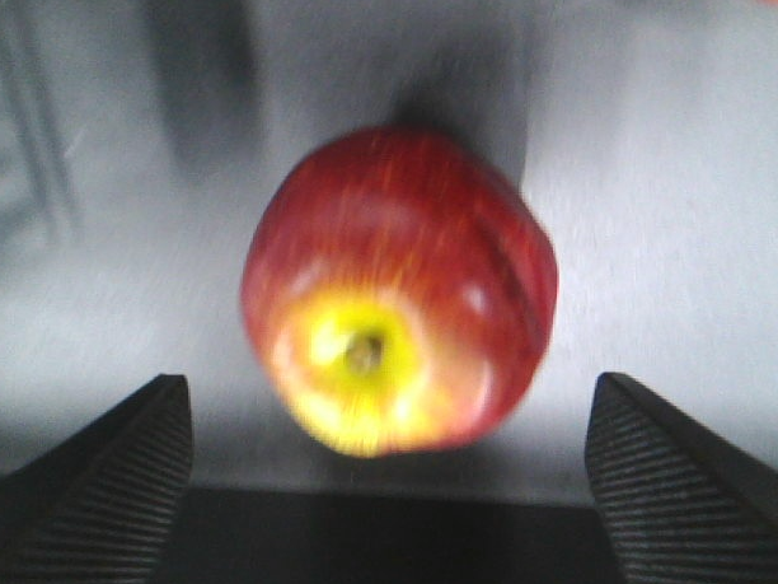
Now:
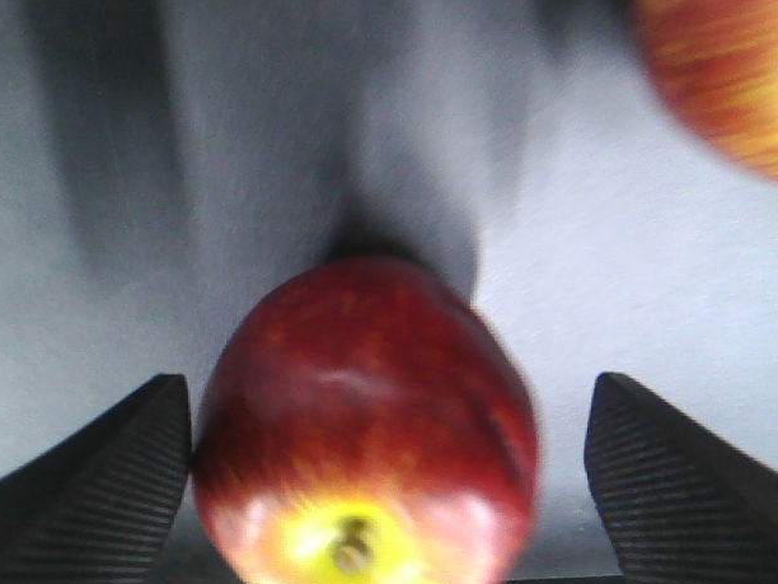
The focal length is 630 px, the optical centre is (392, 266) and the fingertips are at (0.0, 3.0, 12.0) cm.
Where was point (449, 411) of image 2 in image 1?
[453, 226]
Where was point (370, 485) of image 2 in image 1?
[377, 283]
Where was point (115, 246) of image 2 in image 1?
[200, 141]
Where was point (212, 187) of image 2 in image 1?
[280, 77]
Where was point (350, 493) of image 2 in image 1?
[359, 288]
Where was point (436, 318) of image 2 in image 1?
[454, 160]
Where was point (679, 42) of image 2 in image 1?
out of view
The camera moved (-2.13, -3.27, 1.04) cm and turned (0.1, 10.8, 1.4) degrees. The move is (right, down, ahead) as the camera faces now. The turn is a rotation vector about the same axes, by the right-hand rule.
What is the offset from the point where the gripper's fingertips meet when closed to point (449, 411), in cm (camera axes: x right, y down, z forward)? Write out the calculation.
Match in image 1: (453, 226)
Lens distortion: small
Corrected for the turn = (453, 226) rotated by (-0.1, -10.8, -1.4) degrees = (333, 227)
Shift in y = 227 - 411 = -184 px
Pixels from centre = 227 - 266 = -39 px
Depth = (focal length * move down - pixels from centre * move ahead) / shift = (630 * (-3.27) - (-39) * 1.04) / (-184) = (-2060.1 - (-40.56)) / (-184) = -2019.54 / (-184) = 11.0 cm
Right of the camera = (x - centre x) * depth / focal length = (449 - 392) * 11.0 / 630 = 1.0 cm
Down from the camera = (y - centre y) * depth / focal length = (411 - 266) * 11.0 / 630 = 2.5 cm
From the fingertips = (right, down, depth) - fingertips = (1.0, 2.5, 11.0) - (0.0, 3.0, 12.0) = (1.0, -0.5, -1.0) cm
Would the fingertips close on that exact spot? yes
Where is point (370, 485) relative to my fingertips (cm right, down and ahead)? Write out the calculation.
Match in image 1: (377, 283)
Lens distortion: small
Corrected for the turn = (377, 283) rotated by (-0.1, -10.8, -1.4) degrees = (257, 286)
Shift in y = 286 - 485 = -199 px
Pixels from centre = 286 - 266 = 20 px
Depth = (focal length * move down - pixels from centre * move ahead) / shift = (630 * (-3.27) - 20 * 1.04) / (-199) = (-2060.1 - 20.8) / (-199) = -2080.9 / (-199) = 10.5 cm
Right of the camera = (x - centre x) * depth / focal length = (370 - 392) * 10.5 / 630 = -0.4 cm
Down from the camera = (y - centre y) * depth / focal length = (485 - 266) * 10.5 / 630 = 3.6 cm
From the fingertips = (right, down, depth) - fingertips = (-0.4, 3.6, 10.5) - (0.0, 3.0, 12.0) = (-0.4, 0.6, -1.5) cm
Would the fingertips close on that exact spot? yes
